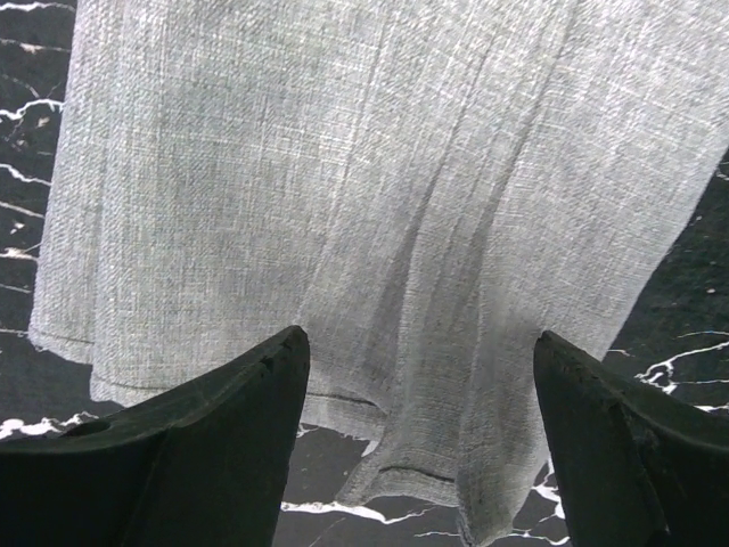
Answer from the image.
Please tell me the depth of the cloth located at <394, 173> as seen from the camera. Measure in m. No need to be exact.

0.14 m

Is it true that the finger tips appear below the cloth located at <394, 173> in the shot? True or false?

true

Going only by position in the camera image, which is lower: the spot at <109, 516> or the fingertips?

the spot at <109, 516>

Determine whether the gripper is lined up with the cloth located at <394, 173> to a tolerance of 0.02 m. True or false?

false

